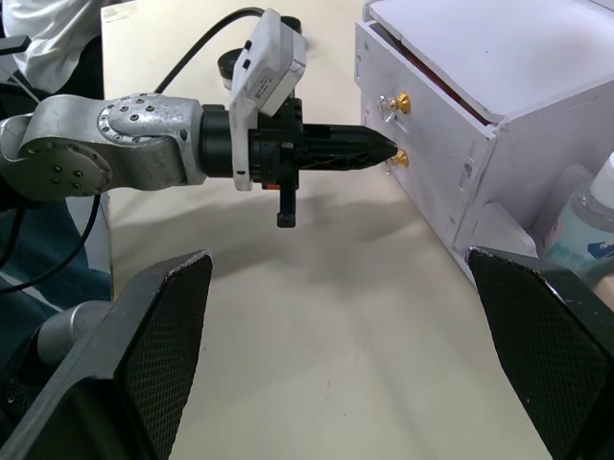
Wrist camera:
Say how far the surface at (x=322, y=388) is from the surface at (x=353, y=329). Around 1.7 in.
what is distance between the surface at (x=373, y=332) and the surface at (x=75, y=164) Around 8.5 in, point to point.
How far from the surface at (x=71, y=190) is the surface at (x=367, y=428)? Estimated: 9.4 in.
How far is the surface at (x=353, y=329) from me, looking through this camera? The camera is 9.7 in from the surface at (x=353, y=329).
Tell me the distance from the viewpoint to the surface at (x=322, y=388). The camera is 8.8 in from the surface at (x=322, y=388).
